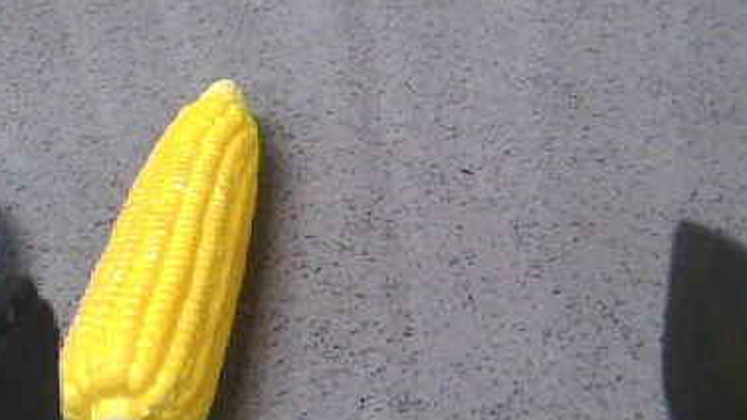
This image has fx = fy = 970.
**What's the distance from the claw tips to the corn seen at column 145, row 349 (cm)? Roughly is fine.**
Looks like 19 centimeters.

